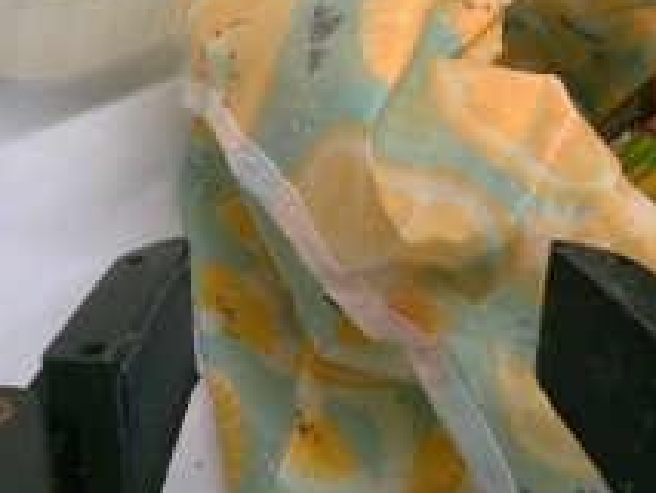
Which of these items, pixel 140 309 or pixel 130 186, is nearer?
pixel 140 309

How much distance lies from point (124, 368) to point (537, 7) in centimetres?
27.0

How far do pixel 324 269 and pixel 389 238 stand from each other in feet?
0.049

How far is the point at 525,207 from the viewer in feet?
0.363

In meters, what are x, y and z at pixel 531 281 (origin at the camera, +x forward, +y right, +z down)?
(0.113, 0.034, 0.006)

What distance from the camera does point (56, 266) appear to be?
0.172 metres

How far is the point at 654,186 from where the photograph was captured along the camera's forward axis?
17.1cm

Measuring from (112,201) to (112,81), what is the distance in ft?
0.149

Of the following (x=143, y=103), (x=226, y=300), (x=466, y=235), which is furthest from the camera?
(x=143, y=103)

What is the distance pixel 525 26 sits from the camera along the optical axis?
30.1 cm

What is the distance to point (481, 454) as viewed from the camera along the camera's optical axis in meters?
0.127

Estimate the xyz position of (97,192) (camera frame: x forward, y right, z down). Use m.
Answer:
(0.188, -0.066, -0.015)

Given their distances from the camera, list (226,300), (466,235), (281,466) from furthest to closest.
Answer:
(226,300), (281,466), (466,235)

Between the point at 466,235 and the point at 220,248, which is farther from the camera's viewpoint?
the point at 220,248

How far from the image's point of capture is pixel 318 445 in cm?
16.2

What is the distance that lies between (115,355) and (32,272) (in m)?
0.109

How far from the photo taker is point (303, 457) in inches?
6.26

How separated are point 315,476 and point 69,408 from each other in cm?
9.7

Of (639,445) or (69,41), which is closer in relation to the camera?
(639,445)

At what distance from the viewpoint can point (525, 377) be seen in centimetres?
12.2

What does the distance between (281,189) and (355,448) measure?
0.255 ft

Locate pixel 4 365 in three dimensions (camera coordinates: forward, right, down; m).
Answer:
(0.153, -0.077, 0.028)

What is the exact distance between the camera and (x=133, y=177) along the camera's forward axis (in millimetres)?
197
